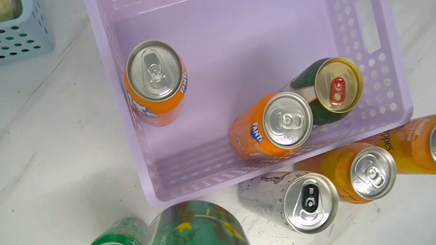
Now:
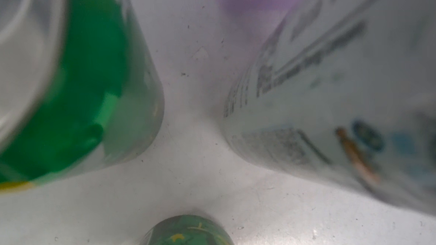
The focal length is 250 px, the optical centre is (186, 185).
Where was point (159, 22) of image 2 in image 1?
[136, 204]
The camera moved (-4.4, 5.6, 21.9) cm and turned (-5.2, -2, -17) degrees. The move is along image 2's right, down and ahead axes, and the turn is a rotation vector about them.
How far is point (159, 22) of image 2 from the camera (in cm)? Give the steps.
Same point in image 1: (136, 204)
Lens distortion: small, but non-square pixels can throw off triangulation
Depth by eye ≈ 13.5 cm
